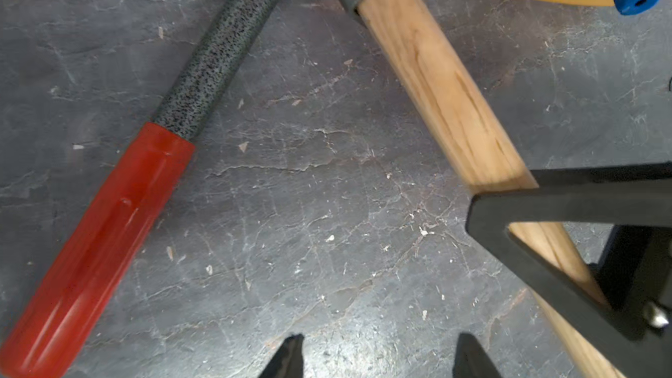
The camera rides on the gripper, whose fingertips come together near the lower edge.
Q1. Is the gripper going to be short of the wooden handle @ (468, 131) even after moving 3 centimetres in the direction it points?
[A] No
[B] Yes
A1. B

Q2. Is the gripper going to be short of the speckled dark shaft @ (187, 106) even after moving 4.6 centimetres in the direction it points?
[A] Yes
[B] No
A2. A

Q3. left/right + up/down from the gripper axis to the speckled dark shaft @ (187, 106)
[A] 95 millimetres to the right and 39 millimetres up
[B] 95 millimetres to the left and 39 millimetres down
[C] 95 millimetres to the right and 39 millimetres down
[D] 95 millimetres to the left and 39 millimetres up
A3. D

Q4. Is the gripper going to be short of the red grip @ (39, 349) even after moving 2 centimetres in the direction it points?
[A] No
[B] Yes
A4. B

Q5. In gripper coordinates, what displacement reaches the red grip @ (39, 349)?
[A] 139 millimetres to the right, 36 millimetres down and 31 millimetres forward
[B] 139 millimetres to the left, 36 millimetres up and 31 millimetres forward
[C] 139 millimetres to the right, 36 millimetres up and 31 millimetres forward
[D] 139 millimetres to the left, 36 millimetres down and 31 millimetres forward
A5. D

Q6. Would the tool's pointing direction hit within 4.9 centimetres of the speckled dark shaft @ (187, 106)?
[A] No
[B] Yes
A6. A

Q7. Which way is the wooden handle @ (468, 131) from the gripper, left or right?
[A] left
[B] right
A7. B

